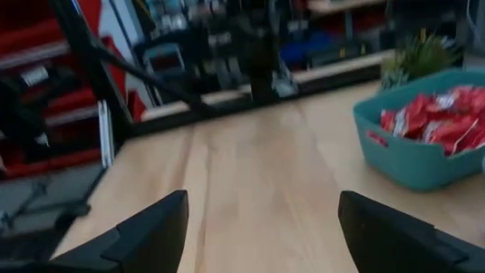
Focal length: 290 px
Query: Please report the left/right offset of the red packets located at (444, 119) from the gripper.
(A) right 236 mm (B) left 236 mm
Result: A
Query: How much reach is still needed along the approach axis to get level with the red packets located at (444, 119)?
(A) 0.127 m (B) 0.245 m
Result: B
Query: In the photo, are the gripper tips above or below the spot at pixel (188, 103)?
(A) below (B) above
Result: A
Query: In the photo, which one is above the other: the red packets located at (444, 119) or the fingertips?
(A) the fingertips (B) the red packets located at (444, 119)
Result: B
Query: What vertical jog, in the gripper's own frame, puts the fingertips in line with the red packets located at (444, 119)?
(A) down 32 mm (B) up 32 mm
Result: A
